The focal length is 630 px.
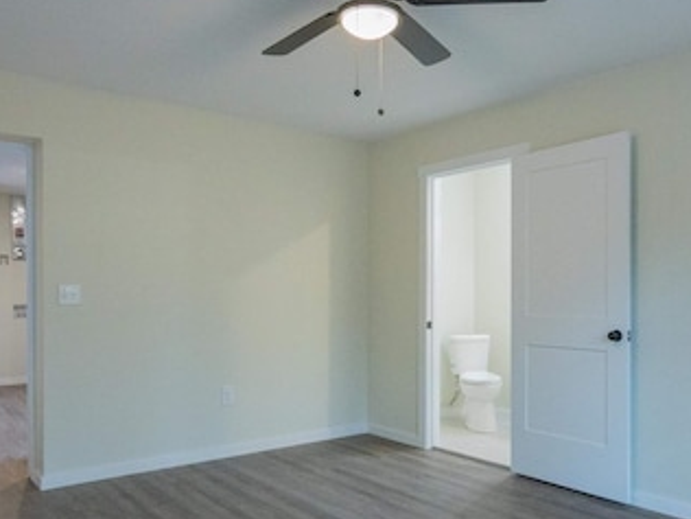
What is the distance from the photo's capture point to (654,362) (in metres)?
3.25

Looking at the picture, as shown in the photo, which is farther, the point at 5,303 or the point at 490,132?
the point at 5,303

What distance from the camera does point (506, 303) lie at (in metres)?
5.66

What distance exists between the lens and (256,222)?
15.3 feet

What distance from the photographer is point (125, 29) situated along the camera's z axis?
3.08m

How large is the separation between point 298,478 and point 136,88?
103 inches

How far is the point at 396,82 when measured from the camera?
12.2ft

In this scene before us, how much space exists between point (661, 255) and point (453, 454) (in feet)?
6.80

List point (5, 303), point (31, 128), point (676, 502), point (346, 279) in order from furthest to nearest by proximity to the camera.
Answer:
point (5, 303)
point (346, 279)
point (31, 128)
point (676, 502)

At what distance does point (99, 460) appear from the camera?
3.95m

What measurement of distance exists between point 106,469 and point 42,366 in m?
0.75

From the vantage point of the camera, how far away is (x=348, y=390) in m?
5.09

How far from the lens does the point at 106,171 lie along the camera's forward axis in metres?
4.06

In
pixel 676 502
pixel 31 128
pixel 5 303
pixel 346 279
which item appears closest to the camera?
pixel 676 502

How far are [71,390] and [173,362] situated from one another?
649 mm

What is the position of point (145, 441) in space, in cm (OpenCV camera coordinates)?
(-130, 120, 413)

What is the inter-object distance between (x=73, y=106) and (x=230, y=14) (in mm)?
1581

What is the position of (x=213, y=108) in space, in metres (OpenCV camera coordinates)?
(-0.88, -1.01, 4.38)

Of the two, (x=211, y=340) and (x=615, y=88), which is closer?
(x=615, y=88)

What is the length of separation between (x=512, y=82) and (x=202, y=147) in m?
2.11

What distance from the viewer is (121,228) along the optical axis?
162 inches

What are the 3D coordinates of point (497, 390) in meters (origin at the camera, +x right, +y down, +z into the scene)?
(1.26, 1.09, 5.06)

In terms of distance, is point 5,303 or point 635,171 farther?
point 5,303
